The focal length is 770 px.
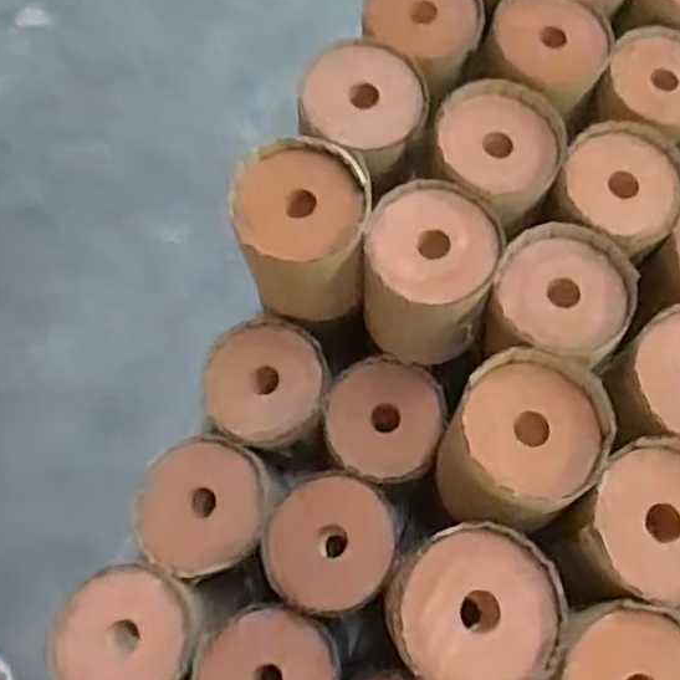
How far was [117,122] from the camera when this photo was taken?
1.012 metres

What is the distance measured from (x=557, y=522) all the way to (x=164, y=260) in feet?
2.073

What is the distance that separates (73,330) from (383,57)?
0.575 meters

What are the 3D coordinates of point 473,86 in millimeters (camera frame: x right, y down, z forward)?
(88, -168, 488)

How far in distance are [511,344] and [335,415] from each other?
0.484 ft

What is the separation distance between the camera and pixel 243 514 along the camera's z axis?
1.743ft

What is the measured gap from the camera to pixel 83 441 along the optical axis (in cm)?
86.2

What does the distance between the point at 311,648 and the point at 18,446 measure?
47.5cm

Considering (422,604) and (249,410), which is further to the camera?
(249,410)

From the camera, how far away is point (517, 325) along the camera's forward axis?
447 millimetres

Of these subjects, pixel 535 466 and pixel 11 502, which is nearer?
pixel 535 466

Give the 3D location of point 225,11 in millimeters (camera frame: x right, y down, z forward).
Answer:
(-156, -448, 1030)

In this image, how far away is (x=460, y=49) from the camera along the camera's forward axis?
0.503 m

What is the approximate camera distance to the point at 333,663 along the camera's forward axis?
0.505 meters

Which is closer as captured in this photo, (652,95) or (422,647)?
(422,647)

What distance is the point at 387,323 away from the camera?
1.634ft

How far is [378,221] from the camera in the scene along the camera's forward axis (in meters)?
0.470

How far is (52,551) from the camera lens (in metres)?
0.863

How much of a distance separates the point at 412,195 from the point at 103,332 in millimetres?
564

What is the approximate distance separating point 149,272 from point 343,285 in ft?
1.707

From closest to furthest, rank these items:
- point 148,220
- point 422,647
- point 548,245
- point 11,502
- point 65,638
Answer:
point 422,647, point 548,245, point 65,638, point 11,502, point 148,220

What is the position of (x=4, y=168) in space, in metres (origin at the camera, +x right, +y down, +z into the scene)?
(-0.409, -0.216, 0.994)

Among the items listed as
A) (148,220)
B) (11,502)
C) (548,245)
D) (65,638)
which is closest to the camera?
(548,245)
